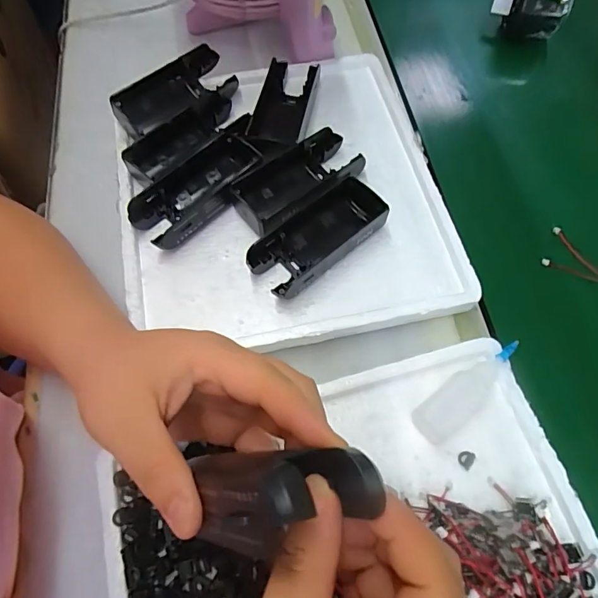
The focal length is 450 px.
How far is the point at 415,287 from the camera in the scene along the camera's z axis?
13.38 inches

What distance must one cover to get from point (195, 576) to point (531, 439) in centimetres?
22.3

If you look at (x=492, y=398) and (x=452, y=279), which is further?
(x=452, y=279)

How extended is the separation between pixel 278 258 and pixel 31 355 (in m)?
0.174

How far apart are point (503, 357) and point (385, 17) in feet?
5.288

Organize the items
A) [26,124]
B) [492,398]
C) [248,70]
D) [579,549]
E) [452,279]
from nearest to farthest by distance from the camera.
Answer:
[579,549], [492,398], [452,279], [248,70], [26,124]

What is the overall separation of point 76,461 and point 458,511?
245 millimetres

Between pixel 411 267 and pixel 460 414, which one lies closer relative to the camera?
pixel 460 414

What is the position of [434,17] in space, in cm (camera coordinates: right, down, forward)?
(48.5, -100.4, 161.0)

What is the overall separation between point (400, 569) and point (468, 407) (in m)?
0.160

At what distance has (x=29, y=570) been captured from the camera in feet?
0.884

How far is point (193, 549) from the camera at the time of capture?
10.05 inches

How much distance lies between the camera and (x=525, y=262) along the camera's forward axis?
855 millimetres

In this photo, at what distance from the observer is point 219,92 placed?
0.402m

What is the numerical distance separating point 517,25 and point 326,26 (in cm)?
24.9

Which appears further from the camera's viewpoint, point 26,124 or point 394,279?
point 26,124

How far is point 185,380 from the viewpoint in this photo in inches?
7.86

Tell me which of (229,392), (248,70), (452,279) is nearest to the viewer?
(229,392)

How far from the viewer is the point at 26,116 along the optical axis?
0.492m

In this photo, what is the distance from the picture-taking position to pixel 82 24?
0.477m

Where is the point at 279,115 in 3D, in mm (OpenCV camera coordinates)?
(-18, -173, 426)

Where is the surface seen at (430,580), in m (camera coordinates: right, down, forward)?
(0.042, 0.090, 0.145)

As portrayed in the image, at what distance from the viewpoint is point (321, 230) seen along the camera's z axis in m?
0.360
